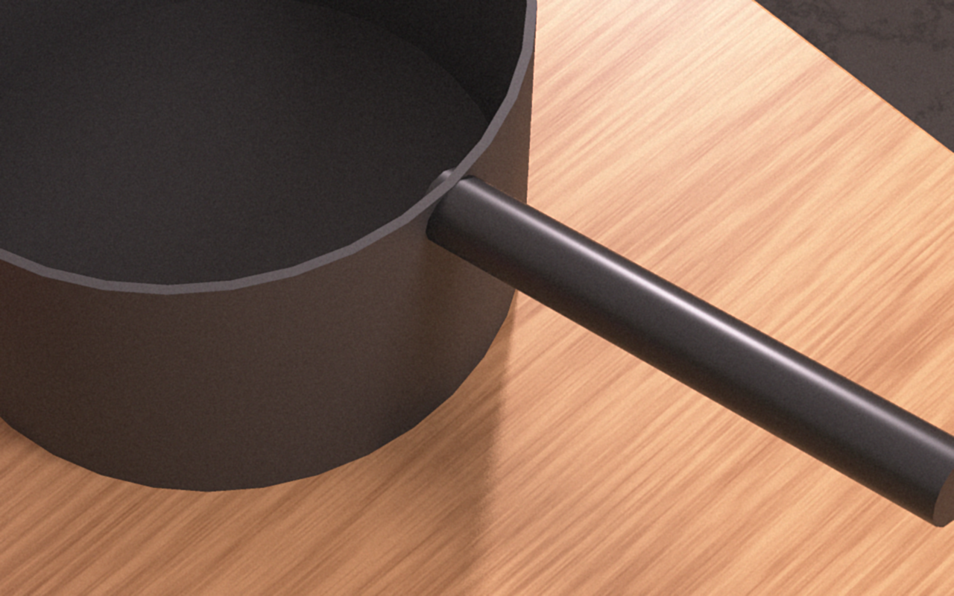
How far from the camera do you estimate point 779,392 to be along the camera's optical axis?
68.4 cm

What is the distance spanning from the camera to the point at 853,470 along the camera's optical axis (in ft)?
2.215

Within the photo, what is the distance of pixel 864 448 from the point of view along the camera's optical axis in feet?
2.201

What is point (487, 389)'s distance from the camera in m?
0.843

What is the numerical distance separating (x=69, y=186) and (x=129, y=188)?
0.020 metres

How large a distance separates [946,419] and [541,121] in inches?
6.67

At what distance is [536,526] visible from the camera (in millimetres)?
817

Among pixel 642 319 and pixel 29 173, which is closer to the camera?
pixel 642 319

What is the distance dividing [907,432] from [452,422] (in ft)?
0.667

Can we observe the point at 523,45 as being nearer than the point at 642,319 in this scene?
No

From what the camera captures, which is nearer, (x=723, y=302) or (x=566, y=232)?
(x=566, y=232)

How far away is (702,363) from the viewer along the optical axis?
697 millimetres

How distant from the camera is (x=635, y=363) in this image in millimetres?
847

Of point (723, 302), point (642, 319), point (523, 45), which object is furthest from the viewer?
point (723, 302)

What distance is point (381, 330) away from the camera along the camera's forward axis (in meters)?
0.775

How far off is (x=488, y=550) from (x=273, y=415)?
79 mm

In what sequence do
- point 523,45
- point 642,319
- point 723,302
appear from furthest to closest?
point 723,302, point 523,45, point 642,319

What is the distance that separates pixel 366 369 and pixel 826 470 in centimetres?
14.8

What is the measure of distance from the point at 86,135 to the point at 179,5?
61mm

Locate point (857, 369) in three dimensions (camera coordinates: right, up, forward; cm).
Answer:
(11.9, -2.2, 84.5)

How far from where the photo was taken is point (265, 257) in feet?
2.841

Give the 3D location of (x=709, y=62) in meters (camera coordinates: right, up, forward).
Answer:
(0.078, 0.079, 0.912)

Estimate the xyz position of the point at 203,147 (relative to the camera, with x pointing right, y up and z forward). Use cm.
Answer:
(-9.0, 5.0, 89.0)
